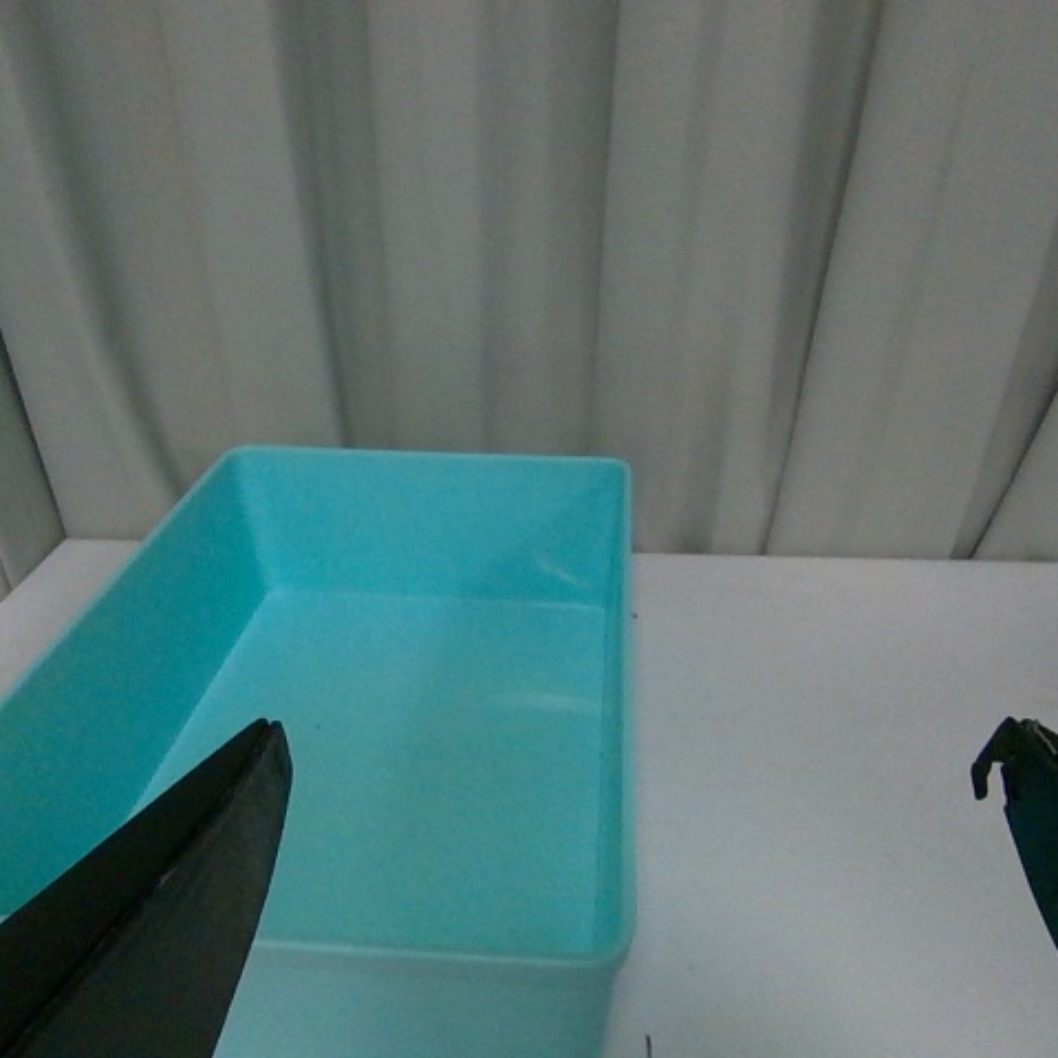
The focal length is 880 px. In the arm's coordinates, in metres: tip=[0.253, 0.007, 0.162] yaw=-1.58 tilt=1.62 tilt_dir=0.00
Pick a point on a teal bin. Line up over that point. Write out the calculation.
Teal bin: at (113, 664)
Where the gripper would land: below the image
Error right in the image ≈ -0.203 m
Error up in the image ≈ 0.245 m
Image right, in the arm's axes = (cos(yaw), sin(yaw)) = (cos(-1.58), sin(-1.58)) = (-0.009, -1.000)
Image up, in the arm's axes = (-sin(yaw), cos(yaw)) = (1.000, -0.009)
Move = error right × image right + error up × image up = -0.203 × (-0.009, -1.000) + 0.245 × (1.000, -0.009) = (0.247, 0.201) m
Goal = tip + move = (0.253, 0.007) + (0.247, 0.201) = (0.500, 0.208) m
Distance to move = √(0.247² + 0.201²) = 0.318 m
Lined up to begin with (within 0.02 m)? 0.318 ≥ 0.02, so no
